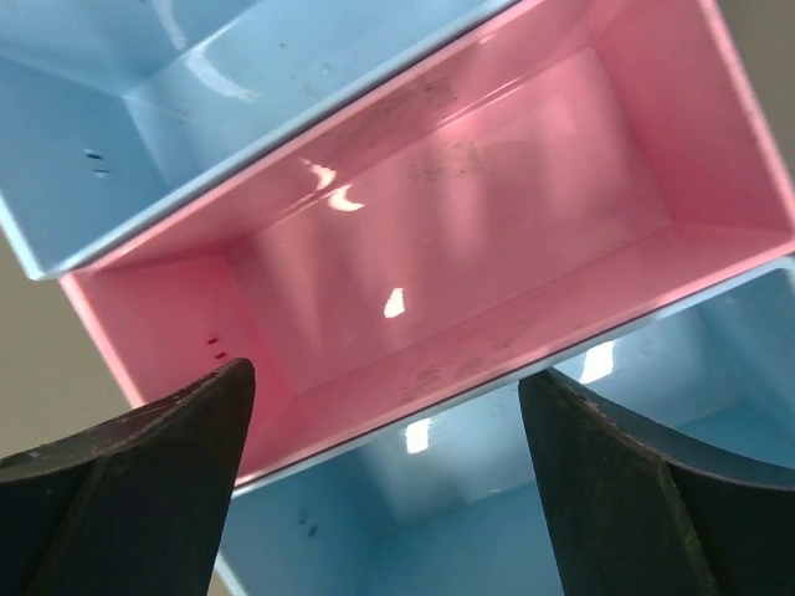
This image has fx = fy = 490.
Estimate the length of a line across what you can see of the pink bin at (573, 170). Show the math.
Real span ≈ 16.6 cm
Opposite edges: (109, 362), (748, 86)
Span in the image = √((748 - 109)² + (362 - 86)²) = 696 px
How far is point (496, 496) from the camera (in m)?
0.20
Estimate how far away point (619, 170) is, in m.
0.17
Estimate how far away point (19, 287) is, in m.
0.22
